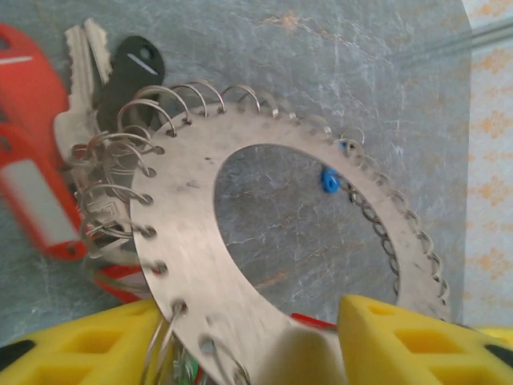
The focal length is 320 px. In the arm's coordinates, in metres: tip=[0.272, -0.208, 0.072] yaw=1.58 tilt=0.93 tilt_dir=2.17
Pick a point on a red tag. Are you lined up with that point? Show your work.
Red tag: at (31, 184)
Going straight down, the gripper lands at: (256, 310)
Offset right in the picture ≈ -0.044 m
Offset up in the picture ≈ 0.039 m
Picture right, in the arm's axes = (cos(yaw), sin(yaw)) = (cos(1.58), sin(1.58)) = (-0.009, 1.000)
Picture up, in the arm's axes = (-sin(yaw), cos(yaw)) = (-1.000, -0.009)
Move = offset right * picture right + offset up * picture up = -0.044 * (-0.009, 1.000) + 0.039 * (-1.000, -0.009) = (-0.039, -0.044) m
Goal = tip + move = (0.272, -0.208) + (-0.039, -0.044) = (0.233, -0.252) m
Length of the move = sqrt((-0.039)^2 + (-0.044)^2) = 0.059 m
Lined up (within 0.02 m)? 0.059 >= 0.02, so no
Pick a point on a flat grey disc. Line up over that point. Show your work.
Flat grey disc: at (199, 241)
Going straight down, the gripper lands at: (256, 310)
Offset right in the picture ≈ -0.012 m
Offset up in the picture ≈ 0.021 m
Picture right, in the arm's axes = (cos(yaw), sin(yaw)) = (cos(1.58), sin(1.58)) = (-0.009, 1.000)
Picture up, in the arm's axes = (-sin(yaw), cos(yaw)) = (-1.000, -0.009)
Move = offset right * picture right + offset up * picture up = -0.012 * (-0.009, 1.000) + 0.021 * (-1.000, -0.009) = (-0.021, -0.012) m
Goal = tip + move = (0.272, -0.208) + (-0.021, -0.012) = (0.251, -0.220) m
Length of the move = sqrt((-0.021)^2 + (-0.012)^2) = 0.024 m
Lined up to begin with (within 0.02 m)? 0.024 >= 0.02, so no
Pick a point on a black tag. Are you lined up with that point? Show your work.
Black tag: at (132, 64)
Going straight down, the gripper lands at: (256, 310)
Offset right in the picture ≈ -0.008 m
Offset up in the picture ≈ 0.089 m
Picture right, in the arm's axes = (cos(yaw), sin(yaw)) = (cos(1.58), sin(1.58)) = (-0.009, 1.000)
Picture up, in the arm's axes = (-sin(yaw), cos(yaw)) = (-1.000, -0.009)
Move = offset right * picture right + offset up * picture up = -0.008 * (-0.009, 1.000) + 0.089 * (-1.000, -0.009) = (-0.089, -0.009) m
Goal = tip + move = (0.272, -0.208) + (-0.089, -0.009) = (0.183, -0.217) m
Length of the move = sqrt((-0.089)^2 + (-0.009)^2) = 0.089 m
Lined up (within 0.02 m)? 0.089 >= 0.02, so no
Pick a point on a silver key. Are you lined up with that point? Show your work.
Silver key: at (80, 72)
Going straight down, the gripper lands at: (256, 310)
Offset right in the picture ≈ -0.027 m
Offset up in the picture ≈ 0.082 m
Picture right, in the arm's axes = (cos(yaw), sin(yaw)) = (cos(1.58), sin(1.58)) = (-0.009, 1.000)
Picture up, in the arm's axes = (-sin(yaw), cos(yaw)) = (-1.000, -0.009)
Move = offset right * picture right + offset up * picture up = -0.027 * (-0.009, 1.000) + 0.082 * (-1.000, -0.009) = (-0.082, -0.028) m
Goal = tip + move = (0.272, -0.208) + (-0.082, -0.028) = (0.190, -0.236) m
Length of the move = sqrt((-0.082)^2 + (-0.028)^2) = 0.087 m
Lined up (within 0.02 m)? 0.087 >= 0.02, so no
